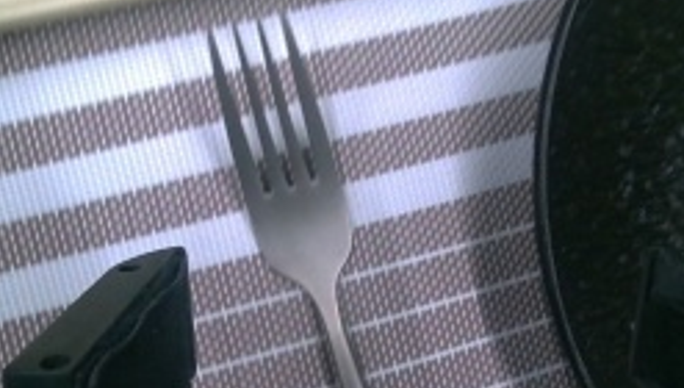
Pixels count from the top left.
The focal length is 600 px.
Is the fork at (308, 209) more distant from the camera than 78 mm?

Yes.

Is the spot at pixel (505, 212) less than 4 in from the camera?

No.

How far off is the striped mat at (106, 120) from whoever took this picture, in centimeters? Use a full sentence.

Relative to the camera, the striped mat at (106, 120) sits at a depth of 14.9 cm.

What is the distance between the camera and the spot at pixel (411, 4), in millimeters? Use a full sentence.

Along the camera's viewing axis, the spot at pixel (411, 4) is 159 mm out.

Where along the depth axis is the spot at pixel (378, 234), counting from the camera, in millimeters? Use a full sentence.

The spot at pixel (378, 234) appears at a camera distance of 154 mm.

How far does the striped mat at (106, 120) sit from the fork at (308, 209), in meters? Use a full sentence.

distance from the fork at (308, 209) to the striped mat at (106, 120) is roughly 0.053 m

